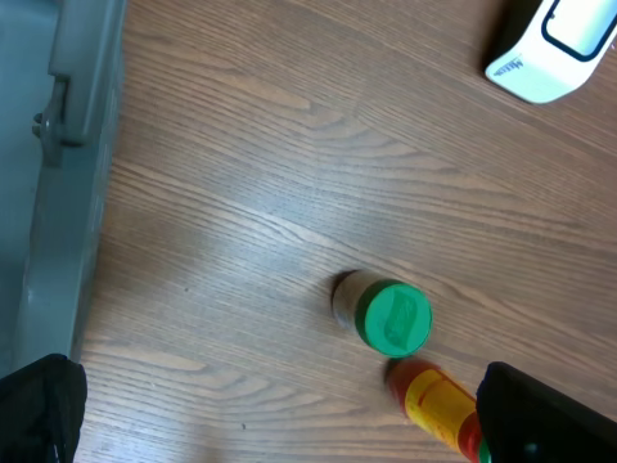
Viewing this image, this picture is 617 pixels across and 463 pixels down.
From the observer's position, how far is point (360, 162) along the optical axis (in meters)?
0.45

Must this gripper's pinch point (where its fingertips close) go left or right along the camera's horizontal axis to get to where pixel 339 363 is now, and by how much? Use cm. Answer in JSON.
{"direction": "right", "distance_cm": 4.1}

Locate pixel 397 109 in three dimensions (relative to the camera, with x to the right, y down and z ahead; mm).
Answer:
(95, -130, 456)

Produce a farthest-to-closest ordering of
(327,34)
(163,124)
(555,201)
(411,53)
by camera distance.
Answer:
(555,201), (411,53), (327,34), (163,124)

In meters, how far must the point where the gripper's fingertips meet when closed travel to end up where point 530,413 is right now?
0.05

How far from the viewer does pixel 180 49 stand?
0.39m

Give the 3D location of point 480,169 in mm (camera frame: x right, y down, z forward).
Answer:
(194, -71, 488)

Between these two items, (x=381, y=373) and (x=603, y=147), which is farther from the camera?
(x=603, y=147)

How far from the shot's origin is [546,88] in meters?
0.46

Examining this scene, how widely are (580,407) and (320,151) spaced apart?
377mm

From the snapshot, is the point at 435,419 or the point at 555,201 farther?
the point at 555,201

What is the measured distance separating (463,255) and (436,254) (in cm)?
3.5

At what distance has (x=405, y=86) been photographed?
45.7 centimetres

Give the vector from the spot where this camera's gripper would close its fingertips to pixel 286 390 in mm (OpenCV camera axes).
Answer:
(-16, 132, 339)

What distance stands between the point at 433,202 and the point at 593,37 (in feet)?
0.72

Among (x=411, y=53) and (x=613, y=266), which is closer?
(x=411, y=53)

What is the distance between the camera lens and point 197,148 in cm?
39.7

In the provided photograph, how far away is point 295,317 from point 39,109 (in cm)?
30.9

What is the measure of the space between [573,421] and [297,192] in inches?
14.51

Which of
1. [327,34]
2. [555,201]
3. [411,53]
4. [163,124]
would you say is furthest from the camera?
[555,201]

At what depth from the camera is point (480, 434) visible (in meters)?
0.35

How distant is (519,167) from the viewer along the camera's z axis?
0.50 metres

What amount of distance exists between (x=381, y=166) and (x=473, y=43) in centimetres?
17.9

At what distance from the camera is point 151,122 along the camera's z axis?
0.38 metres

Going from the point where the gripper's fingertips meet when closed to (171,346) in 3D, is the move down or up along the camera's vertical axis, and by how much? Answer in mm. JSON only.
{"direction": "down", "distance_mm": 78}

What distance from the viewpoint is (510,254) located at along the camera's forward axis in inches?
19.89

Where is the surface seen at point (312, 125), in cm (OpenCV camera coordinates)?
(0.4, -10.9, 43.0)
